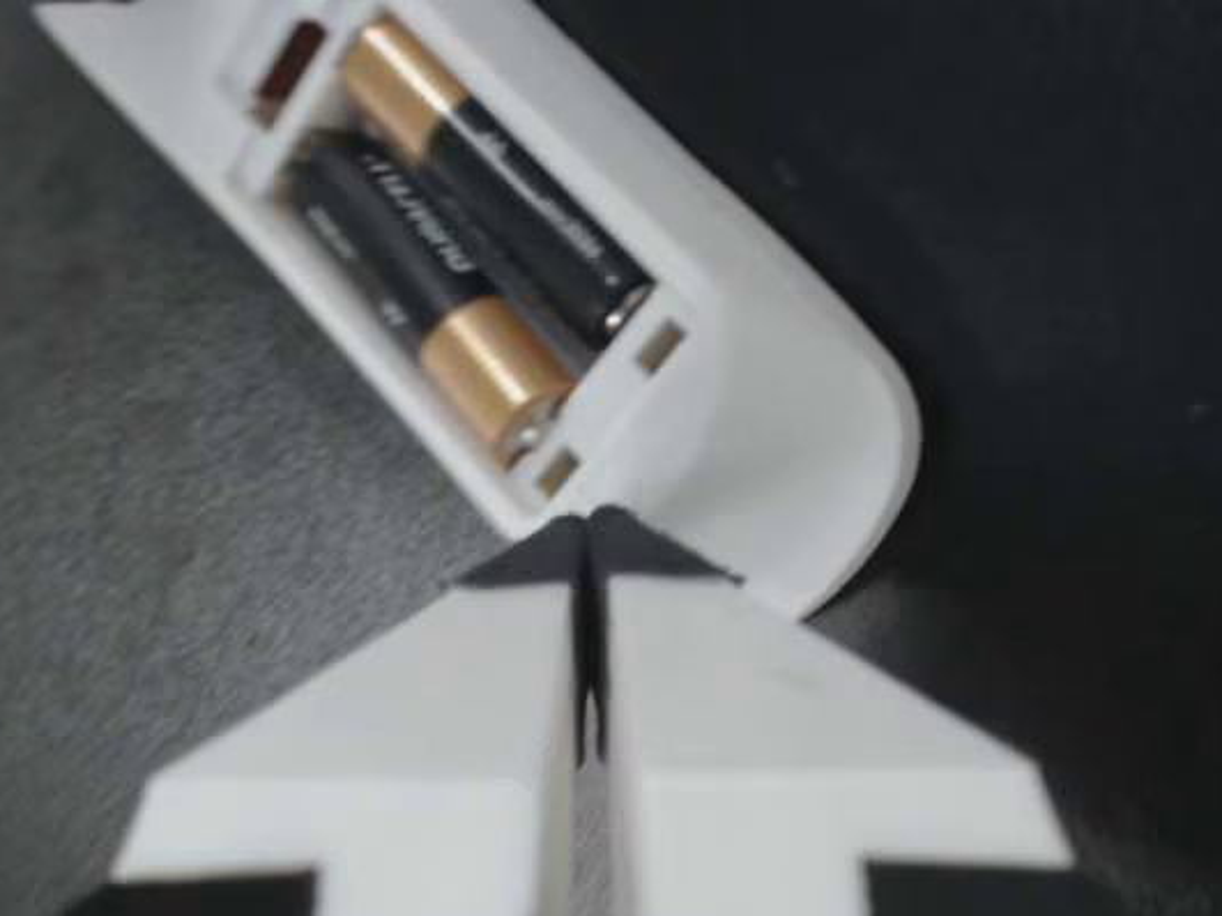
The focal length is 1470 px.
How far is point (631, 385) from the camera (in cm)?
16.5
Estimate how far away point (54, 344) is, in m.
0.243
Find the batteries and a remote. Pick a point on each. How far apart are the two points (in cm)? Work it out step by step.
Batteries: at (452, 242), depth: about 17.6 cm
Remote: at (797, 436), depth: about 16.3 cm
Gap in the image plane: about 4.6 cm
Depth gap = 17.6 - 16.3 = 1.3 cm
Distance = sqrt(gap in the image plane^2 + depth gap^2) = sqrt(4.6^2 + 1.3^2) = 4.8 cm
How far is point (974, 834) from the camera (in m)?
0.064
